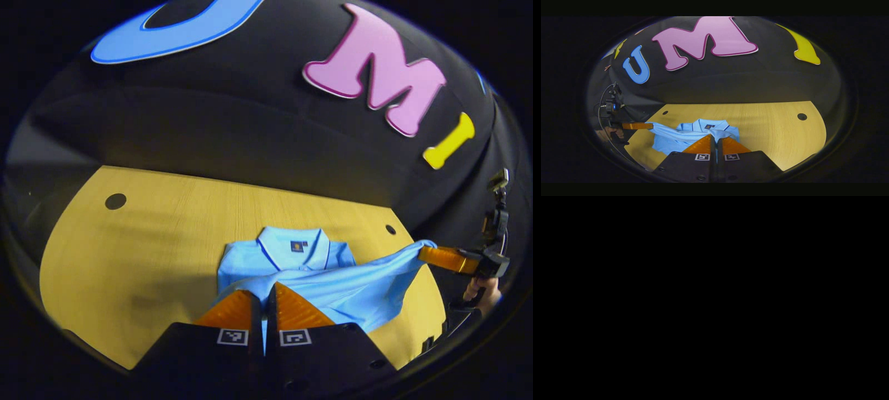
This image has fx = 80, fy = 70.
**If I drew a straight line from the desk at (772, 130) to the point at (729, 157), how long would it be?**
11.9 inches

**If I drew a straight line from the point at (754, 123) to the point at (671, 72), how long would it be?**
19.3 inches

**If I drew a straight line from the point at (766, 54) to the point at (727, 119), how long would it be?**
15.0 inches

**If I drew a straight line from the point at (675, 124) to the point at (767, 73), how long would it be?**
22.4 inches

